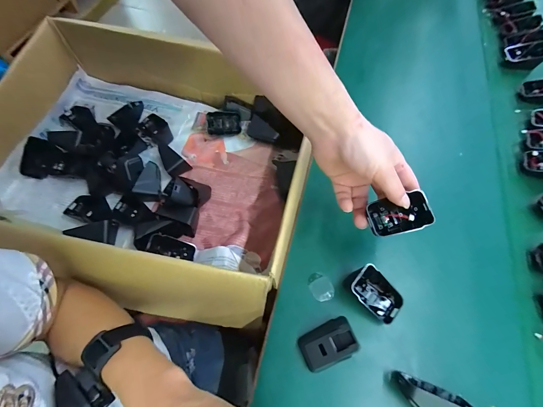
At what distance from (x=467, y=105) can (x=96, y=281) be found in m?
0.685

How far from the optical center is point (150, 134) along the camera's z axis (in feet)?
1.716

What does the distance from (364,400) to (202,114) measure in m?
0.545

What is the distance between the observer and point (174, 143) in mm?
521

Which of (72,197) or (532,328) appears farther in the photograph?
(72,197)

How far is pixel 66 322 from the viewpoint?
293 mm

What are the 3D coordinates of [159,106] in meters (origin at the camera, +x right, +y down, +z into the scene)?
(-0.240, -0.208, 0.555)

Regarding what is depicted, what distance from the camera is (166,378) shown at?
24.6 centimetres

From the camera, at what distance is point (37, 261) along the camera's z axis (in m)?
0.283

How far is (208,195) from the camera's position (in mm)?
466

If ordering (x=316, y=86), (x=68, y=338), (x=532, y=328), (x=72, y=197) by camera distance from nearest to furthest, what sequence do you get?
(x=316, y=86), (x=68, y=338), (x=532, y=328), (x=72, y=197)

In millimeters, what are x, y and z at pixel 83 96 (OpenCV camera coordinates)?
(-400, -228, 554)

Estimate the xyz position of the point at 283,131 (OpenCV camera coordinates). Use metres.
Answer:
(0.024, -0.142, 0.510)

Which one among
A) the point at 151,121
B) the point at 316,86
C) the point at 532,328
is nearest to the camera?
the point at 316,86

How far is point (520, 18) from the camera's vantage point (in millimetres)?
573

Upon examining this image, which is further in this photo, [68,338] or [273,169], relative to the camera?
[273,169]

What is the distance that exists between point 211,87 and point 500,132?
0.554m

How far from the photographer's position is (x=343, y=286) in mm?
347

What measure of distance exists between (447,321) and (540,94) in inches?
18.59

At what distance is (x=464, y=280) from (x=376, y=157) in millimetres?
236

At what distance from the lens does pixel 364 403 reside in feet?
0.979

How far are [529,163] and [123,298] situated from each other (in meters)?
0.667
